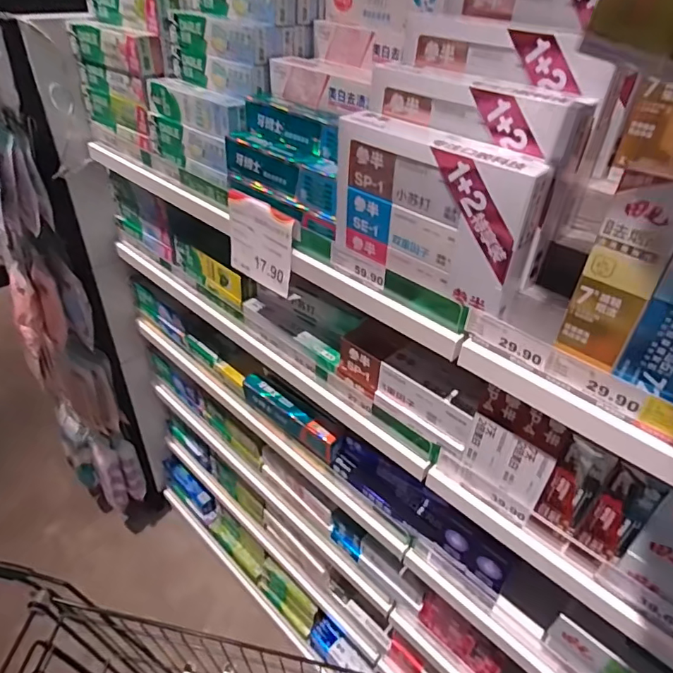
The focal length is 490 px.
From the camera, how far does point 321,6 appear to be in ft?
2.441

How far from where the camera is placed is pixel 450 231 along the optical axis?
1.636ft

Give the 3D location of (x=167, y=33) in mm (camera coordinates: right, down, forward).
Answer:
(-284, -509, 816)

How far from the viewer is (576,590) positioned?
590 mm

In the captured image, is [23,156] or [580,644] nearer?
[580,644]

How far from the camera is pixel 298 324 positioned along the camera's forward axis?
2.752 ft

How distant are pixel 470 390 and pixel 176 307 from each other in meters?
0.777

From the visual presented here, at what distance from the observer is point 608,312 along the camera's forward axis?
0.425 meters

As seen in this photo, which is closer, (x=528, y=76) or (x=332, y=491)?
(x=528, y=76)

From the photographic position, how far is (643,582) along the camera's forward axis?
0.527 metres

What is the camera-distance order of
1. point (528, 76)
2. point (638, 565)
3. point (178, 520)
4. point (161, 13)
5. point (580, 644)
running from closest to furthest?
point (528, 76) < point (638, 565) < point (580, 644) < point (161, 13) < point (178, 520)

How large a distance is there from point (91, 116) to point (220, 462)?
0.943m

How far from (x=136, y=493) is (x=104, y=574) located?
0.295m

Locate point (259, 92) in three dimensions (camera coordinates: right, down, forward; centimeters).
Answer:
(-11.7, -37.0, 73.5)

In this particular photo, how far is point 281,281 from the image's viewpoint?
70.3 cm

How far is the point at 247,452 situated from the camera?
1224 millimetres

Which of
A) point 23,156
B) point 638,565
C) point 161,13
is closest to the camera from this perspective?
point 638,565

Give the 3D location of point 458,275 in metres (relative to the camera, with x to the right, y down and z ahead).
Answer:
(0.129, -0.065, 0.516)

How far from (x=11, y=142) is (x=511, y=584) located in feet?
3.754

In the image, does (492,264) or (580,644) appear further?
(580,644)

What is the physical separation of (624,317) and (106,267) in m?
1.153

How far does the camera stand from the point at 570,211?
525 millimetres

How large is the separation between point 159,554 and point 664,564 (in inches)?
65.37
